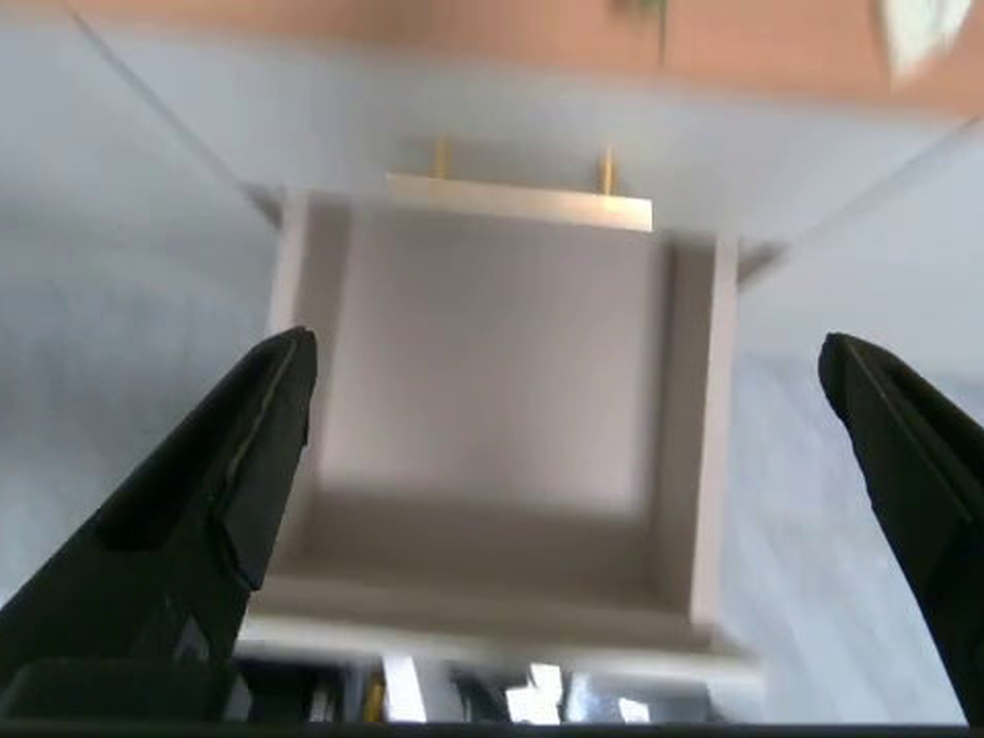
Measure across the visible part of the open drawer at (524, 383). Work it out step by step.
Real size ≈ 30.2 cm
Endpoints: (500, 665), (542, 191)
Size in the image = √((542 - 500)² + (665 - 191)²) = 476 px
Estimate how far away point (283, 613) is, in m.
0.476
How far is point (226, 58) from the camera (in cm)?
27.1
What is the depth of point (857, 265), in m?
0.525
